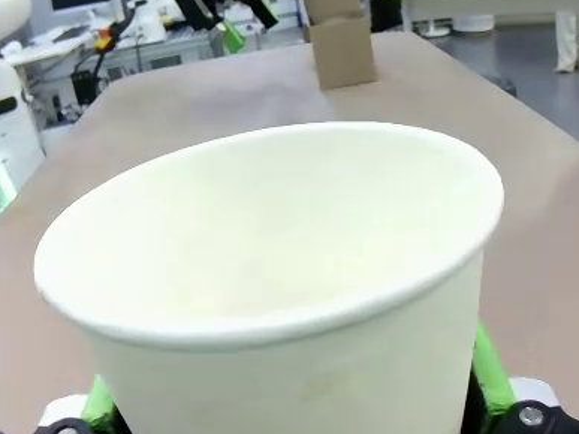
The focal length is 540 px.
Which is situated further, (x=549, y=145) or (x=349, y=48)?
(x=349, y=48)

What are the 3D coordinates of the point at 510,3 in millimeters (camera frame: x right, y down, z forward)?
(725, -689, 1590)

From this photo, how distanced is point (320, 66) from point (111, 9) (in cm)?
276.6

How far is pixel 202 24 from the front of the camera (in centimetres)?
61.7

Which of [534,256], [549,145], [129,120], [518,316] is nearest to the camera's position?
[518,316]

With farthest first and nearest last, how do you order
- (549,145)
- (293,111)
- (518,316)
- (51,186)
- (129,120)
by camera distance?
(129,120)
(293,111)
(51,186)
(549,145)
(518,316)

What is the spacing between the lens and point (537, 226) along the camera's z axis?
0.369 meters

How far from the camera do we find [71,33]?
2695mm

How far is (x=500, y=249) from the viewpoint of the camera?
35.4cm

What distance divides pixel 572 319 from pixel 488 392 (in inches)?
8.13

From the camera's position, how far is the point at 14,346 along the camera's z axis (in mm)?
336

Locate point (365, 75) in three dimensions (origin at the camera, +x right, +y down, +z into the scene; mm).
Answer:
(108, -199, 749)

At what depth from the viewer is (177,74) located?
3.228 ft

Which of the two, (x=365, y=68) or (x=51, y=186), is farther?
(x=365, y=68)

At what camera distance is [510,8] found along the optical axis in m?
1.603

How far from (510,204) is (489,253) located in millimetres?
70

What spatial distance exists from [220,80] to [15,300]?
0.589 m

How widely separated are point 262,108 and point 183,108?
0.132 m

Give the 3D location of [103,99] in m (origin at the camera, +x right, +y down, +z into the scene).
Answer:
(-0.325, -0.204, 0.905)

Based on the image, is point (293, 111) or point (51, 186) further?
point (293, 111)

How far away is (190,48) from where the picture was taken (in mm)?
2268

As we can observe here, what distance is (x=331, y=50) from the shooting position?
2.407ft

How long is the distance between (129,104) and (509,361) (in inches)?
29.25
